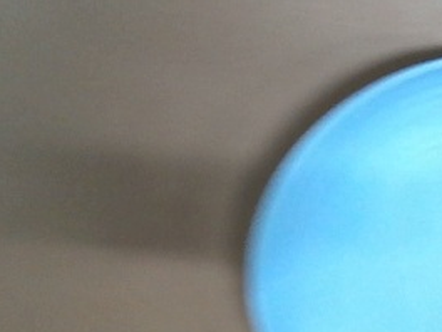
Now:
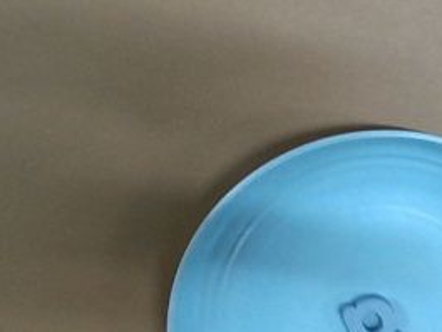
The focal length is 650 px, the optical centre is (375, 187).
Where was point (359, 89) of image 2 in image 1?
[436, 5]
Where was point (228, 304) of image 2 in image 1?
[308, 253]
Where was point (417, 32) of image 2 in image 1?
out of view
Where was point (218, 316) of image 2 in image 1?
[299, 267]
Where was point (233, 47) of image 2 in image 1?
out of view
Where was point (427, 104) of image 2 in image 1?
out of view
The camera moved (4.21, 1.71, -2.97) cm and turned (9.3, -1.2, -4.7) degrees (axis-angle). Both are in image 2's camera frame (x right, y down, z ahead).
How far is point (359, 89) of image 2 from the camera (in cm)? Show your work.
Match in image 1: (436, 5)
Lens distortion: small
With the camera's turn undone = (436, 5) rotated by (-9.3, 1.2, 4.7) degrees = (458, 120)
Disparity in x = 458 - 359 = 99 px
Pixels from centre = 458 - 375 = 83 px
Depth = (focal length * move right - pixels from centre * move ahead) / disparity = (650 * 4.21 - 83 * (-2.97)) / 99 = (2736.5 - (-246.51)) / 99 = 2983.01 / 99 = 30.1 cm
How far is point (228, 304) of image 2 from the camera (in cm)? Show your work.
Match in image 1: (308, 253)
Lens distortion: small
With the camera's turn undone = (308, 253) rotated by (-9.3, 1.2, 4.7) degrees = (310, 357)
Disparity in x = 310 - 228 = 82 px
Pixels from centre = 310 - 375 = -65 px
Depth = (focal length * move right - pixels from centre * move ahead) / disparity = (650 * 4.21 - (-65) * (-2.97)) / 82 = (2736.5 - 193.05) / 82 = 2543.45 / 82 = 31.0 cm
